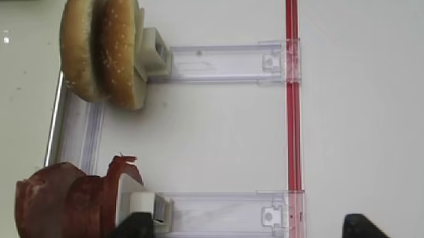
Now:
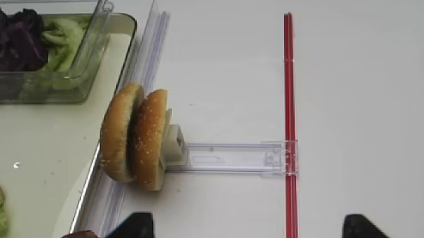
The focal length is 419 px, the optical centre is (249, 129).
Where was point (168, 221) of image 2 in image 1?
[155, 139]
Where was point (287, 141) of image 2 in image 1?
[288, 40]
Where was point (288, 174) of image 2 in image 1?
[290, 82]
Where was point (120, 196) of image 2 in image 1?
[99, 113]
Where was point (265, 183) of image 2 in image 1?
[263, 92]
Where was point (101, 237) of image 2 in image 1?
[82, 161]
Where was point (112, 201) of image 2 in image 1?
[90, 120]
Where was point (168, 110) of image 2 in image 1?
[140, 10]
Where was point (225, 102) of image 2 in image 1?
out of view
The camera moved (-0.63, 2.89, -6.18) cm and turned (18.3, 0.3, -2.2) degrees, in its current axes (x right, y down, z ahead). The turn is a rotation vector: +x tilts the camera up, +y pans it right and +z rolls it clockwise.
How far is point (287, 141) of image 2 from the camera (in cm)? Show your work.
Same point in image 1: (288, 40)
Lens distortion: small
Corrected for the turn = (288, 40) rotated by (-18.3, -0.3, 2.2) degrees = (286, 177)
Shift in y = 177 - 141 = 36 px
Pixels from centre = 177 - 129 = 48 px
Depth = (focal length * move down - pixels from centre * move ahead) / shift = (419 * 2.89 - 48 * (-6.18)) / 36 = (1210.91 - (-296.64)) / 36 = 1507.55 / 36 = 41.9 cm
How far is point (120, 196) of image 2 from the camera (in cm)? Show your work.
Same point in image 1: (99, 113)
Lens distortion: small
Corrected for the turn = (99, 113) rotated by (-18.3, -0.3, 2.2) degrees = (89, 244)
Shift in y = 244 - 196 = 48 px
Pixels from centre = 244 - 129 = 115 px
Depth = (focal length * move down - pixels from centre * move ahead) / shift = (419 * 2.89 - 115 * (-6.18)) / 48 = (1210.91 - (-710.7)) / 48 = 1921.61 / 48 = 40.0 cm
